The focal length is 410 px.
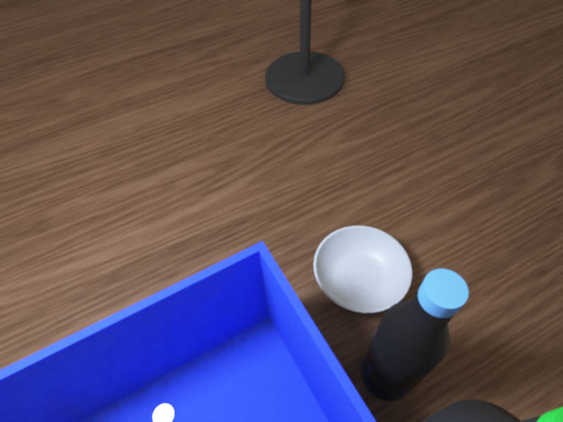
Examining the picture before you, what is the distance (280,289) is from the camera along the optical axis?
36.1 cm

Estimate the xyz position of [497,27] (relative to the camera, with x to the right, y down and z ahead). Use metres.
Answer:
(0.461, -0.392, 0.868)

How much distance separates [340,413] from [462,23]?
0.85 metres

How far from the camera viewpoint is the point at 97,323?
1.112ft

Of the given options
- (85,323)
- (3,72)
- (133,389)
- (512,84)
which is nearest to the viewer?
(133,389)

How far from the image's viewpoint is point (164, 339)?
1.336 feet

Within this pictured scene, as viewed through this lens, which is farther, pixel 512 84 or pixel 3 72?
pixel 3 72

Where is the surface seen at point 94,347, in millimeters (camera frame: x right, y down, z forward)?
(-161, 117, 351)

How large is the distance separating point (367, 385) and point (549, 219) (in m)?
0.36

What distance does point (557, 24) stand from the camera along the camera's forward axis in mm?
866

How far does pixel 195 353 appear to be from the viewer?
473 mm

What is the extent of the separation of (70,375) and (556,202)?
0.66 m

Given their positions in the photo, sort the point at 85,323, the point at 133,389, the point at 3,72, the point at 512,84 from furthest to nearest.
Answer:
the point at 3,72
the point at 512,84
the point at 85,323
the point at 133,389

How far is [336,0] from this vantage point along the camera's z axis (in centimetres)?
95.3

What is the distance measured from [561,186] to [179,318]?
0.59 meters

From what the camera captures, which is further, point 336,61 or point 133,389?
point 336,61

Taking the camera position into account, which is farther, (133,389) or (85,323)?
(85,323)

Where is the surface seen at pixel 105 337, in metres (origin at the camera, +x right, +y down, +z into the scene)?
(-0.150, 0.108, 0.349)

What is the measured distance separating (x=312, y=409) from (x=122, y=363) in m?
0.21

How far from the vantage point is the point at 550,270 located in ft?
1.76

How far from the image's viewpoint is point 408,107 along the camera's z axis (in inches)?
28.74

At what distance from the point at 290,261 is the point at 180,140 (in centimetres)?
30.3

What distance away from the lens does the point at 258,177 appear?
64.7 centimetres
